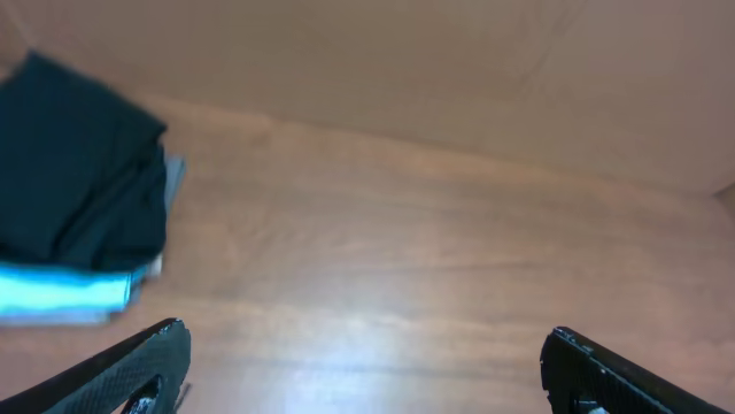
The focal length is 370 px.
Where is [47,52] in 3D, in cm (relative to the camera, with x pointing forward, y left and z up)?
(60.5, 52.8, 25.5)

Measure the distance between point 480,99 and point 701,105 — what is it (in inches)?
16.47

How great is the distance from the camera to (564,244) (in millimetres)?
729

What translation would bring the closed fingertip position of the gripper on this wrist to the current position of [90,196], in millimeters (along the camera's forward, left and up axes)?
(309, 306, 47)

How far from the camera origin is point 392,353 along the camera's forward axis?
1.734 ft

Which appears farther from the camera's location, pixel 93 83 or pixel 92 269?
pixel 93 83

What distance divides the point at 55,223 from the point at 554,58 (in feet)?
2.352

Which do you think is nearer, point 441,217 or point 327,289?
point 327,289

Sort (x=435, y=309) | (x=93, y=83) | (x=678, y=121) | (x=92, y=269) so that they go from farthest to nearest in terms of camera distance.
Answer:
(x=678, y=121), (x=435, y=309), (x=93, y=83), (x=92, y=269)

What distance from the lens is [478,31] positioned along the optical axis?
57.2 centimetres

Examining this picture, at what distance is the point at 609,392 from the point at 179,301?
52.8cm

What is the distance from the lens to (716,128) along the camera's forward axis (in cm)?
74.6

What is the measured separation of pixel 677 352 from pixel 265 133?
83.7 centimetres

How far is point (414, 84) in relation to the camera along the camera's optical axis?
2.165 feet

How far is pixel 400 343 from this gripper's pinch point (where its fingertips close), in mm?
475

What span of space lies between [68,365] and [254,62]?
19.40 inches

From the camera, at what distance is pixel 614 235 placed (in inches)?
30.77

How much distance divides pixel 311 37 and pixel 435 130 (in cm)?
30.5

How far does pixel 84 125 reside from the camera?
0.416 m

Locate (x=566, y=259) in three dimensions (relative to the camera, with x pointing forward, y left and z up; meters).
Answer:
(0.710, -0.377, -0.097)

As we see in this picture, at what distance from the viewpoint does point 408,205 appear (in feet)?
2.246

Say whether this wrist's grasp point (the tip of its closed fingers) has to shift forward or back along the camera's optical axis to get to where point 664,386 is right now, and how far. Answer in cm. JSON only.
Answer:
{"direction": "back", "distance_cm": 3.2}

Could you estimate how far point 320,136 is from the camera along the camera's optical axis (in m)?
0.725

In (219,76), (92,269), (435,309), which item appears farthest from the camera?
(219,76)

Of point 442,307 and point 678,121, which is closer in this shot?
point 442,307

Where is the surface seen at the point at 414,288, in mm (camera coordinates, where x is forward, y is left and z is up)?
(595, -70, -127)

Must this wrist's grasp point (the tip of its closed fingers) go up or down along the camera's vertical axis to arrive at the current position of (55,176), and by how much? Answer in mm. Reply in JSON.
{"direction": "up", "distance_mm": 67}
